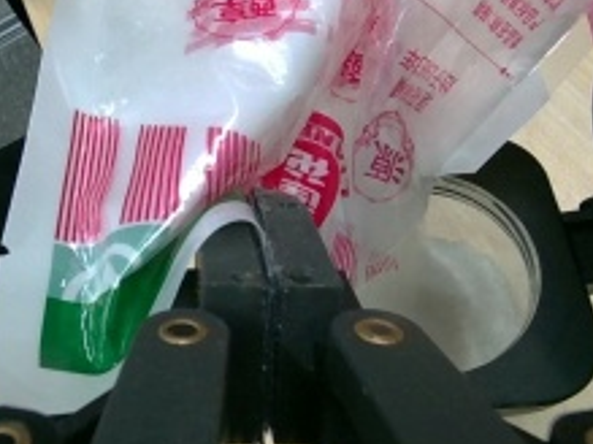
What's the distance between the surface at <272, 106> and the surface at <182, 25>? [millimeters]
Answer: Close to 33 mm.
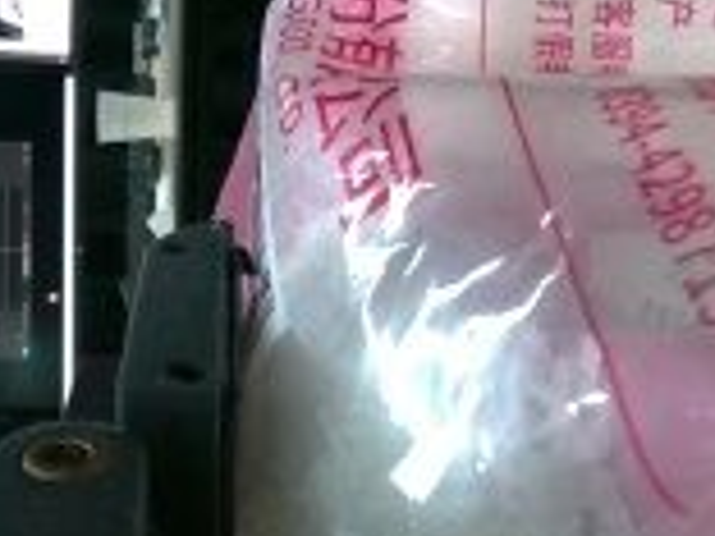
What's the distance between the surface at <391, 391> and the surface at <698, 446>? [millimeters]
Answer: Close to 23 mm.
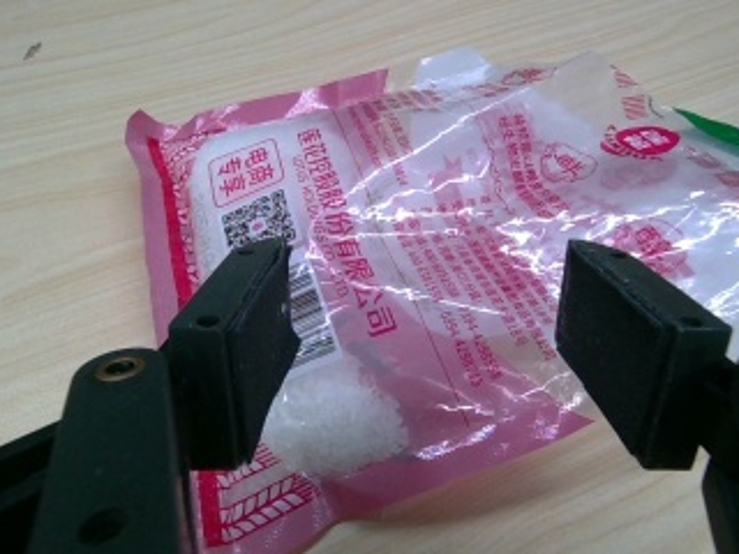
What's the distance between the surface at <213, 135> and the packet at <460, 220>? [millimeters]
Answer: Close to 102 mm.
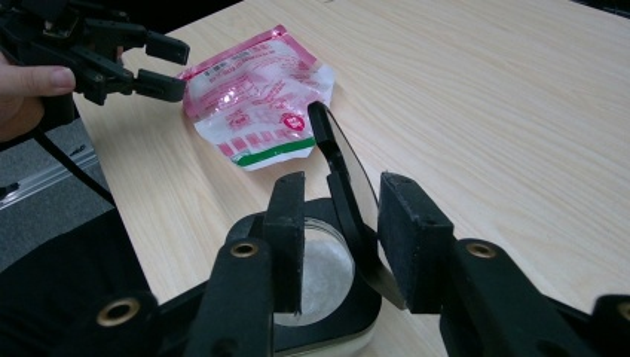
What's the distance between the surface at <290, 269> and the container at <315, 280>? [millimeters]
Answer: Close to 86 mm.
